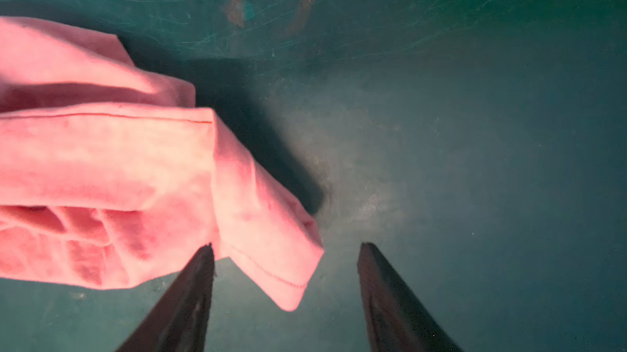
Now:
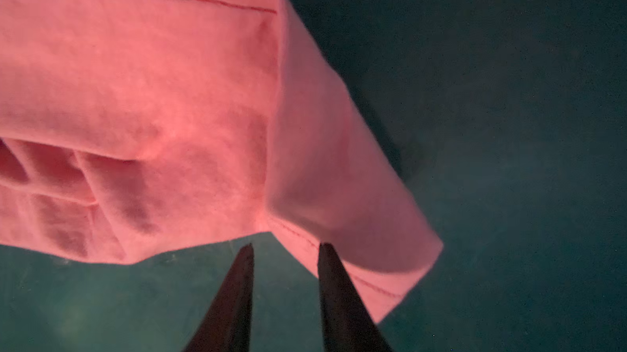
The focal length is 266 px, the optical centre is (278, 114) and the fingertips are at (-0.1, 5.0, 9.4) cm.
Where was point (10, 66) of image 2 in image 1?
[64, 163]
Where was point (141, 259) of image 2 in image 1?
[140, 282]
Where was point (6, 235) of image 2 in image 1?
[42, 273]
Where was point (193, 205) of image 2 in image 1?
[175, 238]
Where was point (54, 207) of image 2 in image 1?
[80, 248]
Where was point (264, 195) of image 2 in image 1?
[219, 228]
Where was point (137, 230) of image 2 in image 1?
[138, 259]
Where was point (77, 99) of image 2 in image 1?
[102, 177]
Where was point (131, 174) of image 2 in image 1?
[134, 221]
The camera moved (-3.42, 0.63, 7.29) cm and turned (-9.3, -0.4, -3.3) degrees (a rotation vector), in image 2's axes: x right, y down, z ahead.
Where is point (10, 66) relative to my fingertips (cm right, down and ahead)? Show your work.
Same point in image 1: (64, 163)
Lens distortion: small
With the camera's turn undone = (64, 163) rotated by (9.3, 0.4, 3.3) degrees = (69, 107)
Disparity in x = 69 - 10 = 59 px
Pixels from centre = 69 - 278 = -209 px
Depth = (focal length * move right - pixels from centre * move ahead) / disparity = (266 * (-3.42) - (-209) * 7.29) / 59 = (-909.72 - (-1523.61)) / 59 = 613.89 / 59 = 10.4 cm
Right of the camera = (x - centre x) * depth / focal length = (10 - 278) * 10.4 / 266 = -10.5 cm
Down from the camera = (y - centre y) * depth / focal length = (66 - 114) * 10.4 / 266 = -1.9 cm
Offset = (right, down, depth) - fingertips = (-10.5, -1.9, 10.4) - (-0.1, 5.0, 9.4) = (-10.4, -6.9, 1.0) cm
Between the fingers? no
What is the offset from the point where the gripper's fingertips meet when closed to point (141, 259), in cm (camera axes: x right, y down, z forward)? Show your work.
Same point in image 1: (140, 282)
Lens distortion: small, but non-square pixels can throw off triangulation
Depth by eye: about 13.5 cm
Right of the camera: about -7.0 cm
Down from the camera: about 6.9 cm
Offset = (right, down, depth) - fingertips = (-7.0, 6.9, 13.5) - (-0.1, 5.0, 9.4) = (-6.9, 1.9, 4.1) cm
Between the fingers? no
